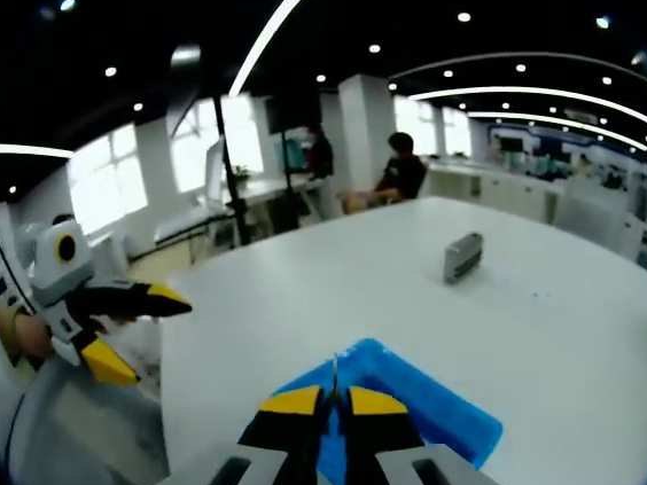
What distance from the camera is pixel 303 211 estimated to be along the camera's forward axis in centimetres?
243.0

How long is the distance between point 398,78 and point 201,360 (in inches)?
206.68

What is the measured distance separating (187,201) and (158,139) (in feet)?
4.131

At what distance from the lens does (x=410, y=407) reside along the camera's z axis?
190 mm

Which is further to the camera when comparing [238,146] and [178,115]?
[238,146]

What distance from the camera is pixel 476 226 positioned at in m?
0.659

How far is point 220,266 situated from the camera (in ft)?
2.002

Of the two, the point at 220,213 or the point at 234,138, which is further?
the point at 234,138

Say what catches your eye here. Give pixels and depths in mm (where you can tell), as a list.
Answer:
- tweezers [336, 372]
- container [443, 416]: 153 mm

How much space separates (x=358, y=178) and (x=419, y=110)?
2696mm

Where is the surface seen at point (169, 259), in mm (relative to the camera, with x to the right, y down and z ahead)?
(-2338, 202, 3149)

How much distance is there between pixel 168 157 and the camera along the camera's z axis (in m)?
3.303

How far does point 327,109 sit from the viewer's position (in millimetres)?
4213

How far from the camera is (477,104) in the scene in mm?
4536

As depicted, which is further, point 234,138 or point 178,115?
point 234,138

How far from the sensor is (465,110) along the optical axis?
5.172 metres

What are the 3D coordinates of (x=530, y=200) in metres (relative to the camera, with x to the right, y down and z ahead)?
(1.987, -0.481, 1.699)

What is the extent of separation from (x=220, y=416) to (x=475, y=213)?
3.115 ft
